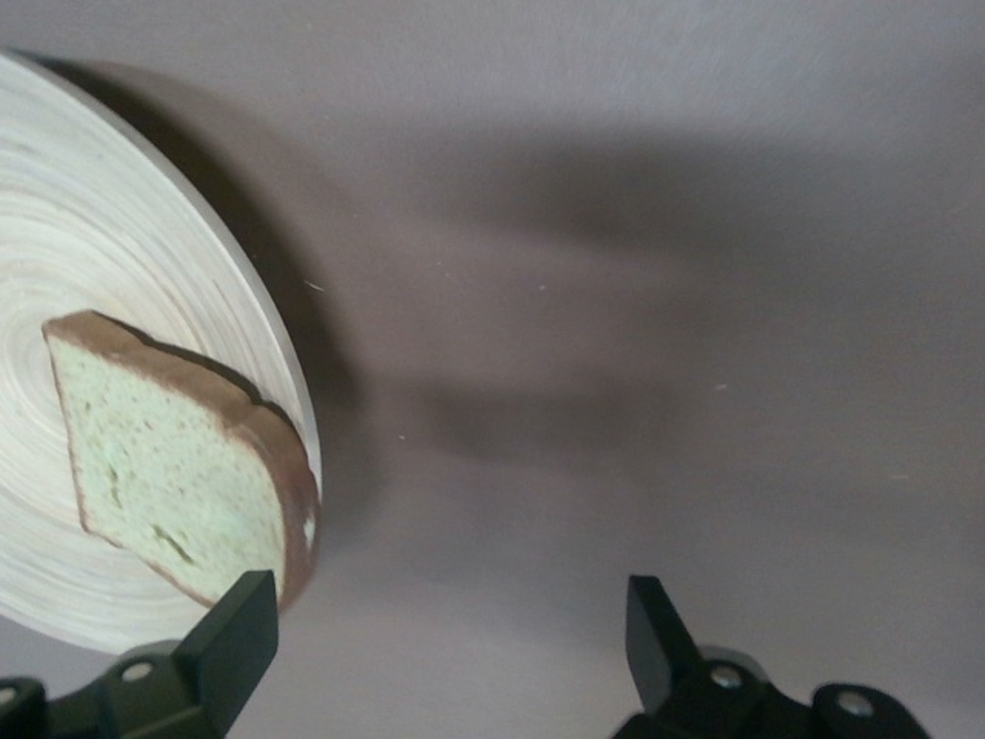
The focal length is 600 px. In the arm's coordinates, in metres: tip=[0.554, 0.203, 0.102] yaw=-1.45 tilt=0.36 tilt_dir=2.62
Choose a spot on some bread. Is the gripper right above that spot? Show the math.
Bread: at (193, 476)
Spot straight below the gripper: (521, 417)
Error right in the picture ≈ -0.131 m
Error up in the picture ≈ -0.017 m
Picture right, in the arm's axes = (cos(yaw), sin(yaw)) = (cos(-1.45), sin(-1.45)) = (0.121, -0.993)
Picture up, in the arm's axes = (-sin(yaw), cos(yaw)) = (0.993, 0.121)
Move = error right × picture right + error up × picture up = -0.131 × (0.121, -0.993) + (-0.017) × (0.993, 0.121) = (-0.033, 0.128) m
Goal = tip + move = (0.554, 0.203) + (-0.033, 0.128) = (0.521, 0.331) m
Distance to move = √((-0.033)² + 0.128²) = 0.132 m
Lined up (within 0.02 m)? 0.132 ≥ 0.02, so no
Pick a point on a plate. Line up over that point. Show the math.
Plate: at (108, 231)
Spot straight below the gripper: (521, 417)
Error right in the picture ≈ -0.169 m
Error up in the picture ≈ 0.079 m
Picture right, in the arm's axes = (cos(yaw), sin(yaw)) = (cos(-1.45), sin(-1.45)) = (0.121, -0.993)
Picture up, in the arm's axes = (-sin(yaw), cos(yaw)) = (0.993, 0.121)
Move = error right × picture right + error up × picture up = -0.169 × (0.121, -0.993) + 0.079 × (0.993, 0.121) = (0.058, 0.177) m
Goal = tip + move = (0.554, 0.203) + (0.058, 0.177) = (0.612, 0.380) m
Distance to move = √(0.058² + 0.177²) = 0.186 m
Lined up before the move (within 0.02 m)? 0.186 ≥ 0.02, so no
